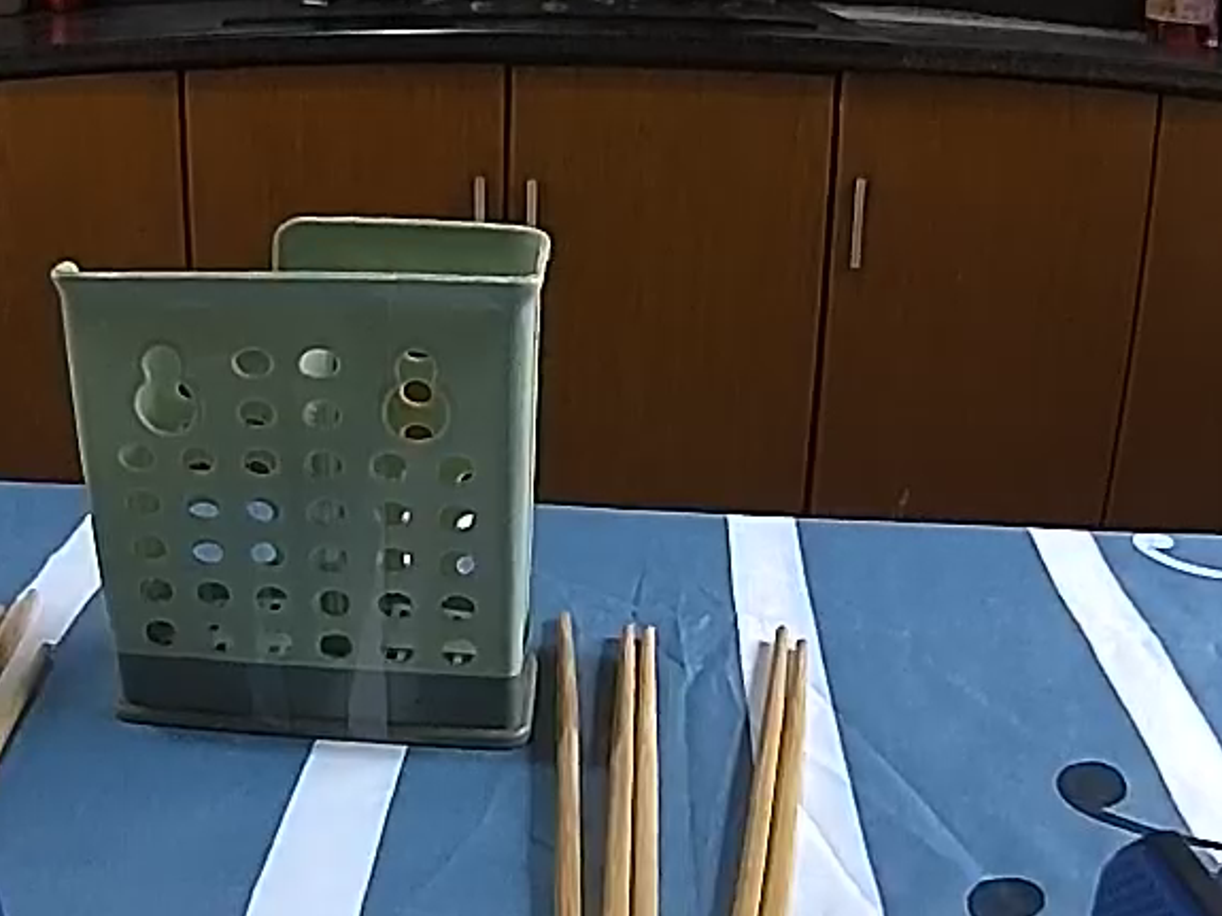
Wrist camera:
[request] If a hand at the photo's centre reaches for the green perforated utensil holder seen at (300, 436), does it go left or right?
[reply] left
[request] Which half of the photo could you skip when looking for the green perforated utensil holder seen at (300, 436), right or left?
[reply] right
